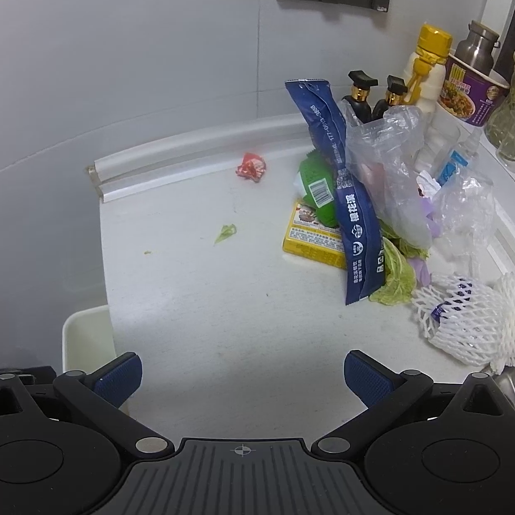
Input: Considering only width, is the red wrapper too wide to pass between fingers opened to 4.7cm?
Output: no
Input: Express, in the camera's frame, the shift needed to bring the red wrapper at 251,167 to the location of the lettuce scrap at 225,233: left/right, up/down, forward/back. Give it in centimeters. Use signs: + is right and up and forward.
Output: [-3.3, -10.1, -3.3]
